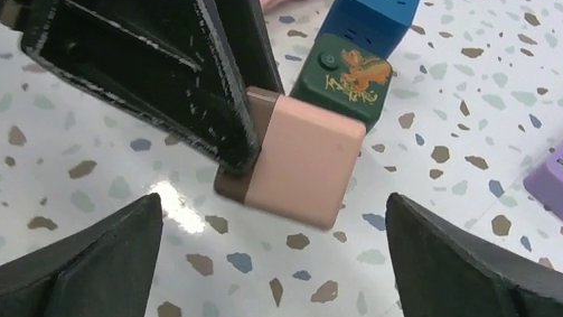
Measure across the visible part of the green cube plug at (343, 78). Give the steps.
Actual size ~ 5.5 cm
Edge pixels: (305, 62), (385, 97)
Size in the image = sqrt((385 - 305)**2 + (97 - 62)**2) = 87 px
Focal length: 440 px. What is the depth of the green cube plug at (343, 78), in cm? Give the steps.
Distance = focal length * actual size / size in the image = 440 * 5.5 / 87 = 27.8 cm
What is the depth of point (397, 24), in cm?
32.2
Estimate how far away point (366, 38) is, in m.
0.343
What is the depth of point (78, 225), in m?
0.299
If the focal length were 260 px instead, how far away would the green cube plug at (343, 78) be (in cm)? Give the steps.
Distance = focal length * actual size / size in the image = 260 * 5.5 / 87 = 16.4 cm
